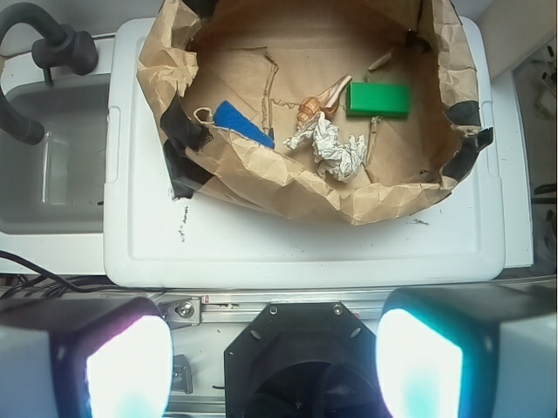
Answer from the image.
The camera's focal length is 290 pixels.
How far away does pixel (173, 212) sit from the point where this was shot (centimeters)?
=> Maybe 29.5 centimeters.
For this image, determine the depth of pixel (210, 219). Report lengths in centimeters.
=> 29.4 centimeters, roughly.
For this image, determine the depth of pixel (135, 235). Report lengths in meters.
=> Its depth is about 0.294 meters.
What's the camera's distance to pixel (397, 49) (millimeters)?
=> Approximately 301 millimeters.
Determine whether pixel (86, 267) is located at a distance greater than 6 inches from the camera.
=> Yes.
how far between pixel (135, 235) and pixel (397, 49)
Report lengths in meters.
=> It comes to 0.344 meters.
